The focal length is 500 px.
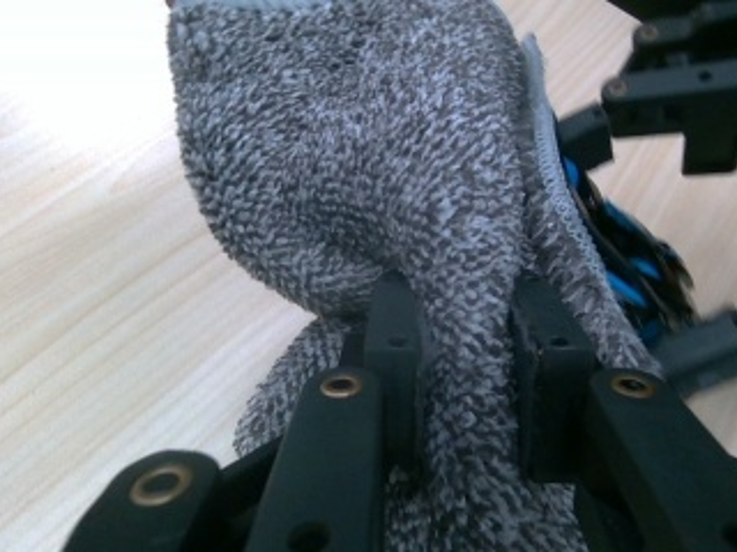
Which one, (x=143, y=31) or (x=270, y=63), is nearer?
(x=270, y=63)

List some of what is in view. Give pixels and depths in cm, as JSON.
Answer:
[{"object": "grey terry cloth", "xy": [381, 173], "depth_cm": 9.6}]

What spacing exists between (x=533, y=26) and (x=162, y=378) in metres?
0.352

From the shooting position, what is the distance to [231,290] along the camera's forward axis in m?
0.247

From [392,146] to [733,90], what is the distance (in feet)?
0.356

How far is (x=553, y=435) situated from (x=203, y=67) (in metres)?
0.105

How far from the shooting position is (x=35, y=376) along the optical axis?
0.221 metres

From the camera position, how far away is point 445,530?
7.8cm

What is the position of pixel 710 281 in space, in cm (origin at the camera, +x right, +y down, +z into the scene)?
(20.2, 0.3, 27.8)

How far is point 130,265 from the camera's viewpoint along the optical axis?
248mm

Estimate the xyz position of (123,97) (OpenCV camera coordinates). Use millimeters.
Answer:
(-139, -102, 296)

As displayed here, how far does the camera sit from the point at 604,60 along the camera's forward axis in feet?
1.193

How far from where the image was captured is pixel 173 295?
0.243 meters

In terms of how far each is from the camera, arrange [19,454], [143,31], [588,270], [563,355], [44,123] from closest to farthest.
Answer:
[563,355] < [588,270] < [19,454] < [44,123] < [143,31]

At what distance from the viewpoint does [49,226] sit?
25.4 centimetres

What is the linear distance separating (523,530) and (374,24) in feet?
0.357

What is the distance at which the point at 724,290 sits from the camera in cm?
27.6

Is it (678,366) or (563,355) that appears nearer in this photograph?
(563,355)
